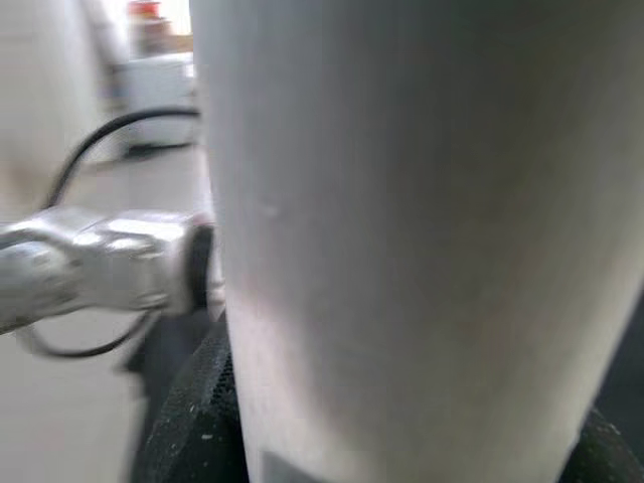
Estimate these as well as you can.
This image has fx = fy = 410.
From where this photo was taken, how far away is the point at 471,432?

2.4 inches.

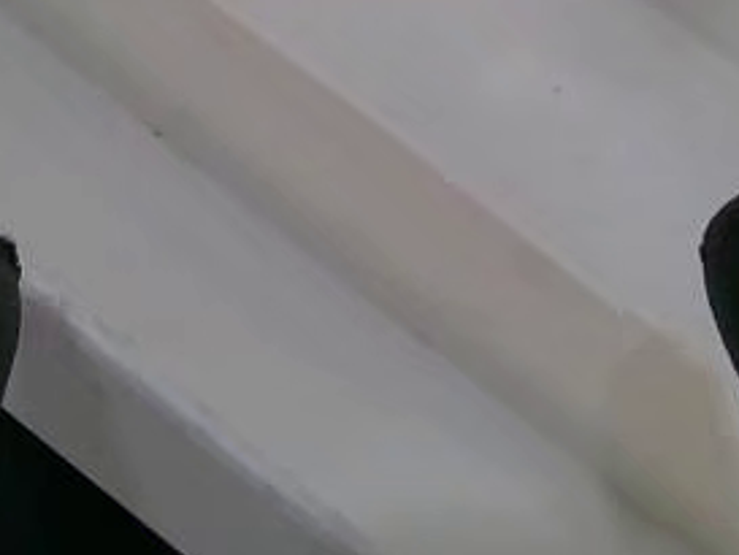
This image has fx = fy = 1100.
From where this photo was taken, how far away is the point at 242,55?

5.9 inches.

